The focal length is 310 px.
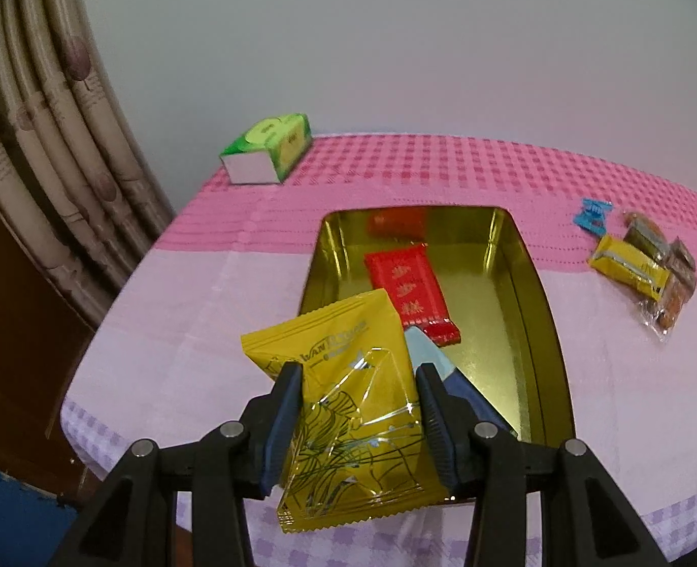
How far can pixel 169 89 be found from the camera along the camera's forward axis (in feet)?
1.640

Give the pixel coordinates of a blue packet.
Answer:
[442,368]

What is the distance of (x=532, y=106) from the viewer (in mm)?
383

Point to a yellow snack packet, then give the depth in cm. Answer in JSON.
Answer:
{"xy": [347, 393], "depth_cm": 10.5}

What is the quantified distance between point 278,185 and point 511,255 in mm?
333

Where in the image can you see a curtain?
[37, 148]

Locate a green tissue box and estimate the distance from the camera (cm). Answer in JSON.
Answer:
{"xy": [267, 148], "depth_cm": 39.8}

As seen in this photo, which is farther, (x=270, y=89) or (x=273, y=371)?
(x=270, y=89)

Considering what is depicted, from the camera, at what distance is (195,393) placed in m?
0.242

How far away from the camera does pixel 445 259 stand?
29.4 cm

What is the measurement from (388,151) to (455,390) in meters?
0.385

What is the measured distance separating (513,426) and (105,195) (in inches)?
35.97

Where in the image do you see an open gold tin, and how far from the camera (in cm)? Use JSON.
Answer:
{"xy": [531, 291], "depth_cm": 21.5}

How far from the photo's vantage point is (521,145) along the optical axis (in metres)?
0.433

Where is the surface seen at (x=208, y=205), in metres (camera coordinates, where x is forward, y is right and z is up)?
(0.437, -0.216, 0.121)

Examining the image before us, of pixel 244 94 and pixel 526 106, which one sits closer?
pixel 526 106

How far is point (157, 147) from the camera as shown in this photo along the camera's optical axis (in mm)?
639

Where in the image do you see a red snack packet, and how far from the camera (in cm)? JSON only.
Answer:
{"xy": [409, 291], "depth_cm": 26.0}

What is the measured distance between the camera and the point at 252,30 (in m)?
0.386

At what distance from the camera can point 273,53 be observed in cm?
41.9

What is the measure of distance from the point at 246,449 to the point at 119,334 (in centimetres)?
34.2

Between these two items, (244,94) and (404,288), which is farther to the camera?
(244,94)

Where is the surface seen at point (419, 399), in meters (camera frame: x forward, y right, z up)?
(0.101, 0.024, -0.040)
